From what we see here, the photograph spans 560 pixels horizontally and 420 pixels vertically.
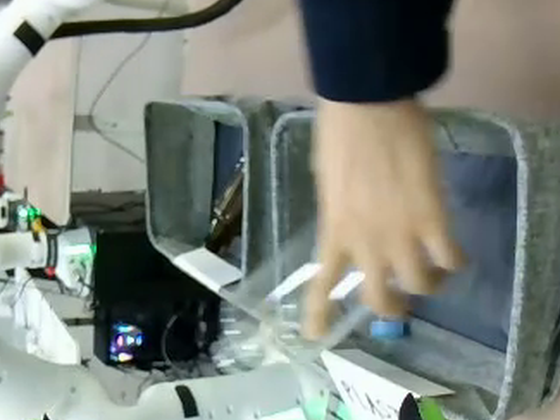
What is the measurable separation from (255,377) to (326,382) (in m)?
0.116

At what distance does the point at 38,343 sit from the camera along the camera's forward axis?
2238 mm

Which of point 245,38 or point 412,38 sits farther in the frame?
point 245,38

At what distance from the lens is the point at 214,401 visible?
91.1cm

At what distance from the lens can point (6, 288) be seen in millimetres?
2583

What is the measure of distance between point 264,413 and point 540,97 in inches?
25.70

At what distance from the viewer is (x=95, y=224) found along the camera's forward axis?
200.7cm

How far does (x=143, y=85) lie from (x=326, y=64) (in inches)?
78.03

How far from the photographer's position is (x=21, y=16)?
588 mm

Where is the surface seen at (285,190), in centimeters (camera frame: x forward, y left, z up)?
(61.6, -0.5, 2.0)

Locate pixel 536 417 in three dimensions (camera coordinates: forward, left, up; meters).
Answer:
(0.470, -0.215, -0.164)

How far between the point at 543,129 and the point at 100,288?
1707 mm

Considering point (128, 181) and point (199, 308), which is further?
point (128, 181)

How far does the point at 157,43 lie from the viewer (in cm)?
228.5

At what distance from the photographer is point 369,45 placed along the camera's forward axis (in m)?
0.347

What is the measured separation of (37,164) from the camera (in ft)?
6.750

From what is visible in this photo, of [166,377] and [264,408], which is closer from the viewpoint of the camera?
[264,408]

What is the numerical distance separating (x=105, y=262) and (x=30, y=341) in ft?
2.413

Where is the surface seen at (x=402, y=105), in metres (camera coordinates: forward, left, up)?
(0.372, -0.074, 0.063)

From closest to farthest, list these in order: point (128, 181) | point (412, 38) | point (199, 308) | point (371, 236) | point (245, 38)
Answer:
point (412, 38) → point (371, 236) → point (245, 38) → point (199, 308) → point (128, 181)

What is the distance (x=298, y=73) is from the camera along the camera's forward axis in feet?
2.515

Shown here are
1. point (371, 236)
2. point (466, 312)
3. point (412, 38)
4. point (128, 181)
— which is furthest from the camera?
point (128, 181)

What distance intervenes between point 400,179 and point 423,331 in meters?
0.240
